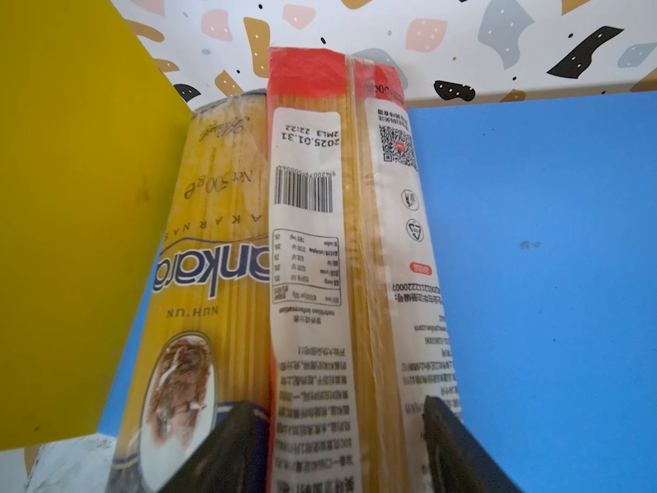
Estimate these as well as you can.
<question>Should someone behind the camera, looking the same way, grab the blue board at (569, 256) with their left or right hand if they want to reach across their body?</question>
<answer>Left</answer>
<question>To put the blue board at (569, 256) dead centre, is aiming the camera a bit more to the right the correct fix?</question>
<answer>Yes</answer>
